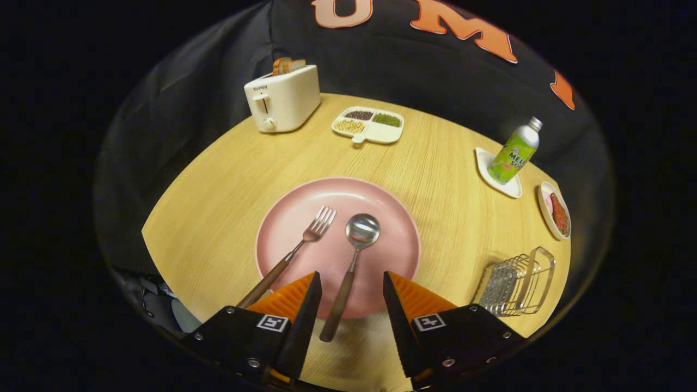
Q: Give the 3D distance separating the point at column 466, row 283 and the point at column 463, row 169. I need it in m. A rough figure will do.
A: 0.27 m.
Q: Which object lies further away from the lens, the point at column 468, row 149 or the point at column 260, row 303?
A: The point at column 468, row 149.
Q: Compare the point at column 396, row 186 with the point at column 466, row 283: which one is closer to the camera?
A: The point at column 466, row 283.
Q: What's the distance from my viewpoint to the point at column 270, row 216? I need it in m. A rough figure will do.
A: 0.23 m.
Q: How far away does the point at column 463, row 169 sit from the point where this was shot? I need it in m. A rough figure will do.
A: 0.33 m.
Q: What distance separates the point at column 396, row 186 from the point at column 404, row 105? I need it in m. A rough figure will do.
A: 0.49 m.
